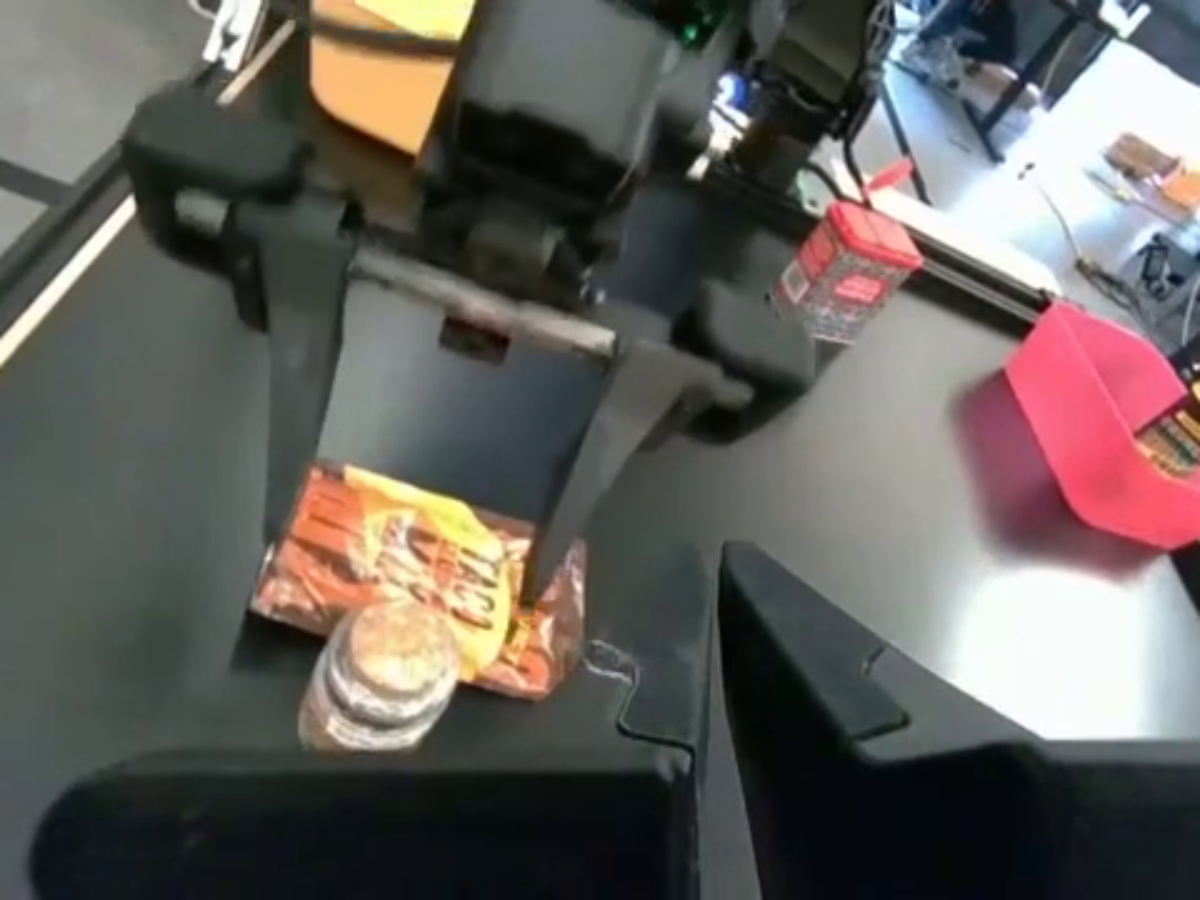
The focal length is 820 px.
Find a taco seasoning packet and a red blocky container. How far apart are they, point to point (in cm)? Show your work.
Taco seasoning packet: pixel (386, 541), depth ≈ 30.3 cm
Red blocky container: pixel (1091, 376), depth ≈ 58.9 cm
Difference in the image plane ≈ 42.7 cm
Depth difference = 58.9 - 30.3 = 28.6 cm
Straight-line distance = √(difference in the image plane² + depth difference²) = √(42.7² + 28.6²) = 51.4 cm
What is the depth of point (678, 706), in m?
0.064
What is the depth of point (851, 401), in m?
0.544
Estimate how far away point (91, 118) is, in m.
1.526
